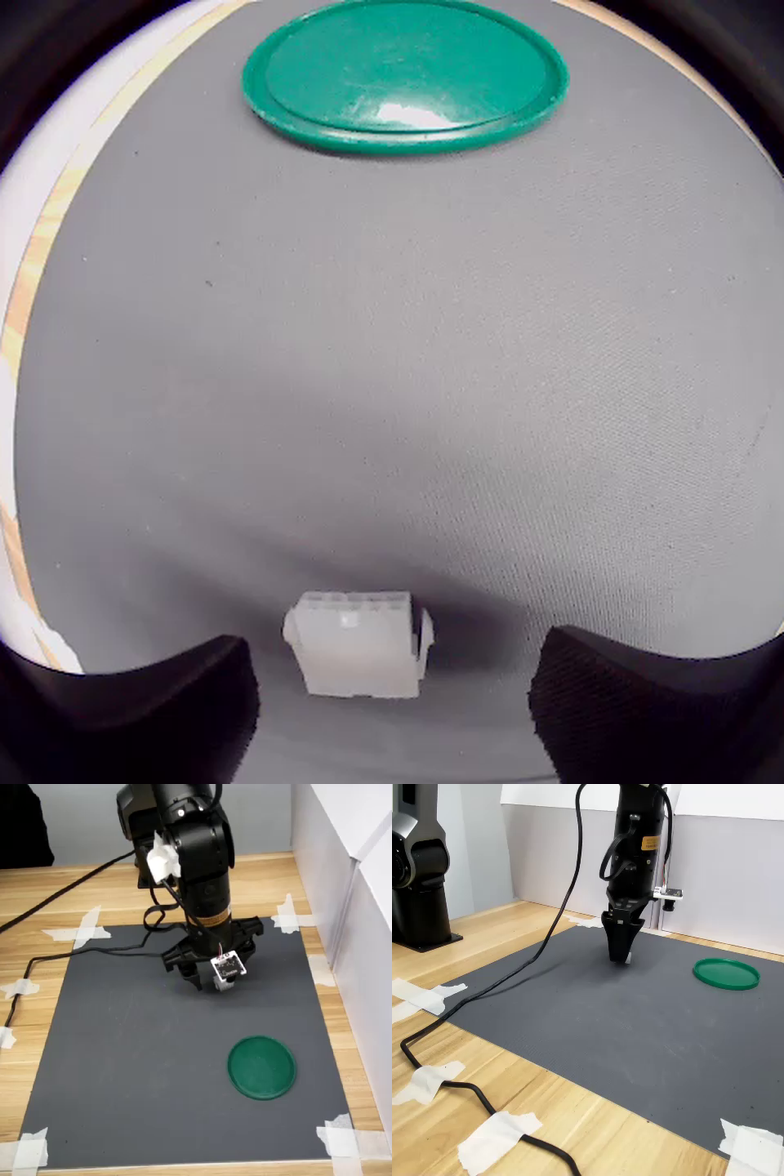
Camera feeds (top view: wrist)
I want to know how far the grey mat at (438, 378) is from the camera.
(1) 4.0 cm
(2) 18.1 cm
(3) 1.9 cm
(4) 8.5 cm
(4)
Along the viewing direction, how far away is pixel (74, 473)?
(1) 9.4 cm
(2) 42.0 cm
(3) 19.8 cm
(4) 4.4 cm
(1)
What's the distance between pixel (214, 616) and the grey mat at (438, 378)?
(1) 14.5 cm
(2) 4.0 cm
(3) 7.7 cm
(3)
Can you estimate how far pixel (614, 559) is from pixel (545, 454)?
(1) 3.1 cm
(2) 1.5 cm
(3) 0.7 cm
(1)
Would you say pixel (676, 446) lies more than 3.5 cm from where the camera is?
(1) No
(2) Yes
(2)
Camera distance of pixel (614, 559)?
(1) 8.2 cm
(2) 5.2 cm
(1)
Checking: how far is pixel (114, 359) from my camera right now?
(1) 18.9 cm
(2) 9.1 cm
(2)
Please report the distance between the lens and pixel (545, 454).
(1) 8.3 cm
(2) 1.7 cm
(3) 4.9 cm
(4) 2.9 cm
(1)
